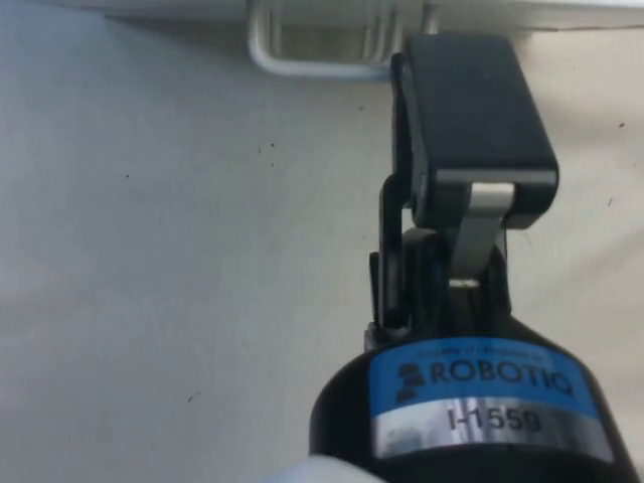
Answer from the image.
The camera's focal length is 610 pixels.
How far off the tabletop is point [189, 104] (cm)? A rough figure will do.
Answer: roughly 0 cm
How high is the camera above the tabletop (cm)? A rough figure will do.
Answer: roughly 53 cm
